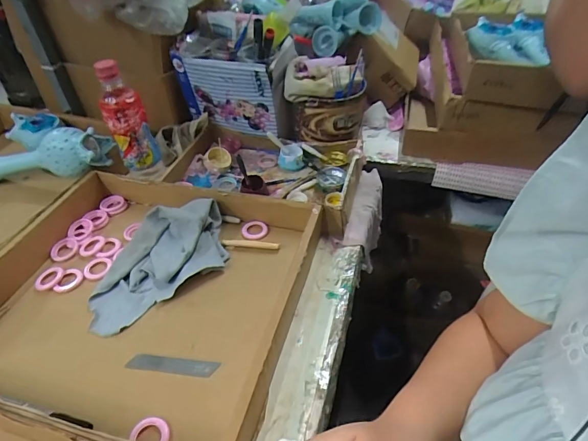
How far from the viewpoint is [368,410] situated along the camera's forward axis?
1.060 metres

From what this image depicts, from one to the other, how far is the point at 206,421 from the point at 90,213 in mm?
378

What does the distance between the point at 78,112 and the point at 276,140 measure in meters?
0.406

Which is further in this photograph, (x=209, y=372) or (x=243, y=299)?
(x=243, y=299)

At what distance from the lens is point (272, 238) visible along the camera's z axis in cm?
55.5

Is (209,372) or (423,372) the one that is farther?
(209,372)

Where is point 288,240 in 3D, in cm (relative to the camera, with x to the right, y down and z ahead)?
(-0.7, 2.7, 54.8)

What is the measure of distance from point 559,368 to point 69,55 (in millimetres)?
805

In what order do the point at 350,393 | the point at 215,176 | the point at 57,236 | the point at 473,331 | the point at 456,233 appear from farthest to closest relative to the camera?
1. the point at 350,393
2. the point at 456,233
3. the point at 215,176
4. the point at 57,236
5. the point at 473,331

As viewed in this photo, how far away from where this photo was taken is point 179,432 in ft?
1.233

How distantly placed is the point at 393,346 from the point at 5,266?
817 millimetres

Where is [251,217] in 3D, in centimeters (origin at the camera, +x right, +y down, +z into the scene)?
(-6.4, -0.4, 58.7)

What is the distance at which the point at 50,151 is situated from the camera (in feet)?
1.991

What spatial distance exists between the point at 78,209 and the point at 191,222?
0.652 feet

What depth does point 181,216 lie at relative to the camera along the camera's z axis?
0.526 meters

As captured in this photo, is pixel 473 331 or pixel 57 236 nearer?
pixel 473 331

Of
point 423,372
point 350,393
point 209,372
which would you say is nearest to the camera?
point 423,372

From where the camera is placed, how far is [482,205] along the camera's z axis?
0.889 m

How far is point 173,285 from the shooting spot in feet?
1.602

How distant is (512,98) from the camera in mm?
586

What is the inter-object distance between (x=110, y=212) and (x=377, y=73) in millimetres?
556

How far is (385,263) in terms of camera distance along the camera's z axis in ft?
3.131

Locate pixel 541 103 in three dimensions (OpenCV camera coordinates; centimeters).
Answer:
(36.5, -17.3, 58.0)
